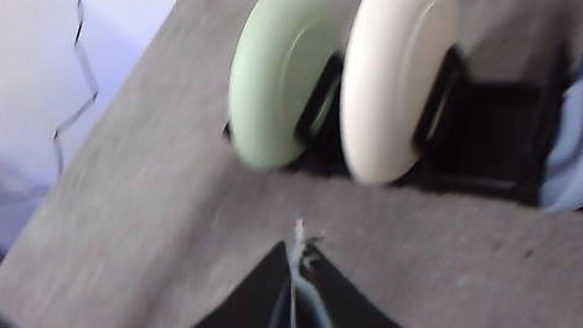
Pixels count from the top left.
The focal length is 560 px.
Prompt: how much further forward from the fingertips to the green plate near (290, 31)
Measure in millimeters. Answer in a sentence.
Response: Moving straight along its axis, the tool tip reaches the level of the green plate near (290, 31) after 391 millimeters.

